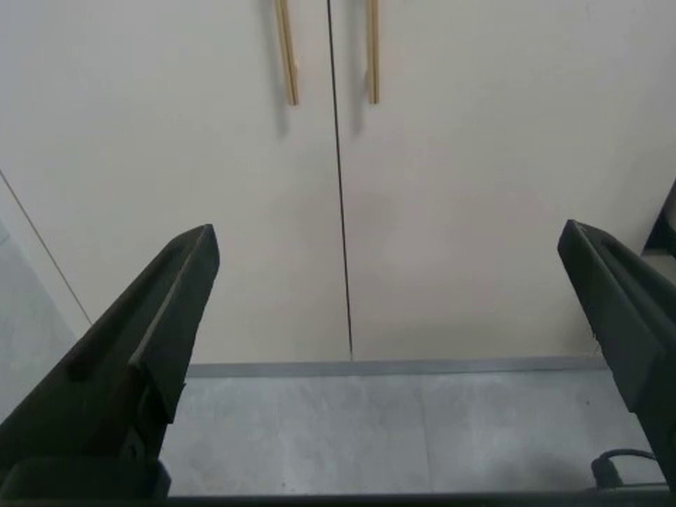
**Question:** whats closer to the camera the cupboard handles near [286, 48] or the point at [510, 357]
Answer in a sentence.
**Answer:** Of the cupboard handles near [286, 48] and the point at [510, 357], nearest the camera position is the cupboard handles near [286, 48].

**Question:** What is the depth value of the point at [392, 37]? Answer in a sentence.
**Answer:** The range from the camera to the point at [392, 37] is 44.4cm.

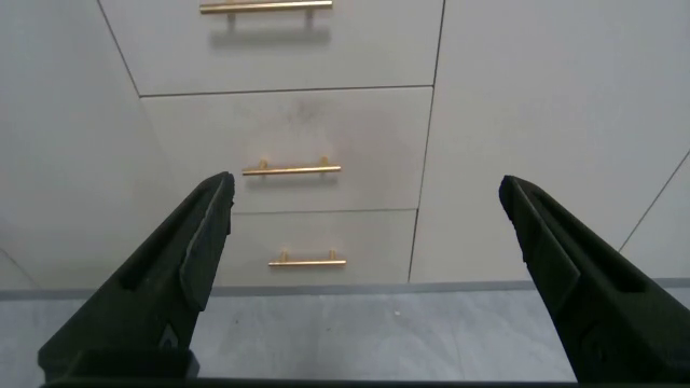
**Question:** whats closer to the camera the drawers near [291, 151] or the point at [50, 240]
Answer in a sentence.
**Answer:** Of the drawers near [291, 151] and the point at [50, 240], nearest the camera position is the drawers near [291, 151].

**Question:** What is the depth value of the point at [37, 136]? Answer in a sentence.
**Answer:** The range from the camera to the point at [37, 136] is 54.2cm.

